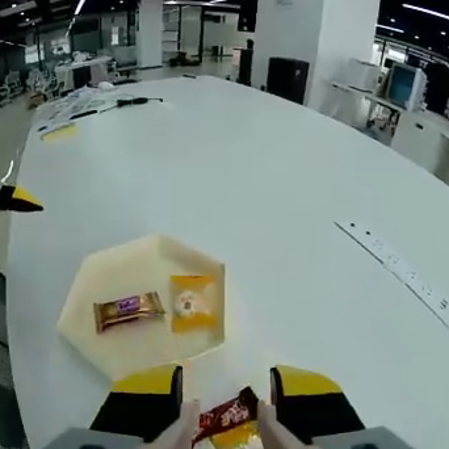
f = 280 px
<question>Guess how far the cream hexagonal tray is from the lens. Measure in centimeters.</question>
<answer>38.0</answer>
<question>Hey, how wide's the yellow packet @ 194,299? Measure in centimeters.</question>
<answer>5.0</answer>
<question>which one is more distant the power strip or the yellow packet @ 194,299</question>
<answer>power strip</answer>
